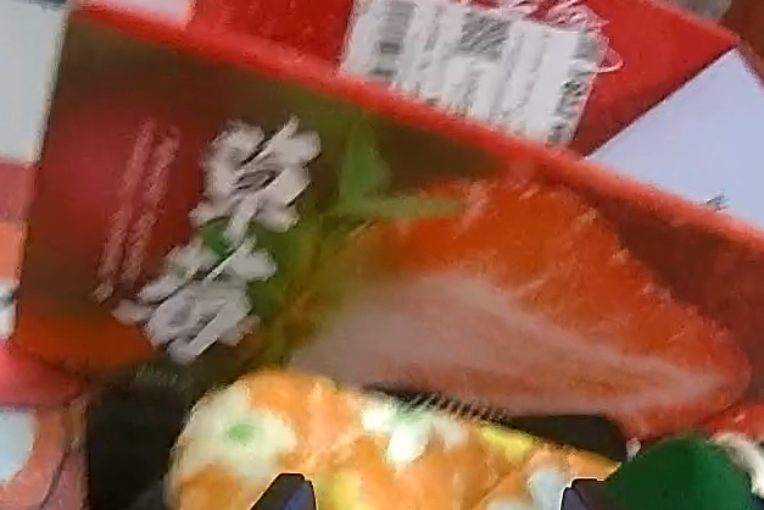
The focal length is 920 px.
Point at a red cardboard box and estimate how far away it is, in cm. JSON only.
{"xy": [352, 131], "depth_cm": 23.7}
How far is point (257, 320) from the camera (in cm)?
27.6
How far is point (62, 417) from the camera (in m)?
0.273
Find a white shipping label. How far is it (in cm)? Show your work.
Location: (522, 76)
Edges: (348, 33), (589, 92)
Span in pixels = √((589 - 348)² + (92 - 33)²) = 248 px
Physical span ≈ 13.5 cm
Distance from the camera = focal length × physical span / span in pixels = 920 × 13.5 / 248 = 50.1 cm
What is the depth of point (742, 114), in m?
0.443
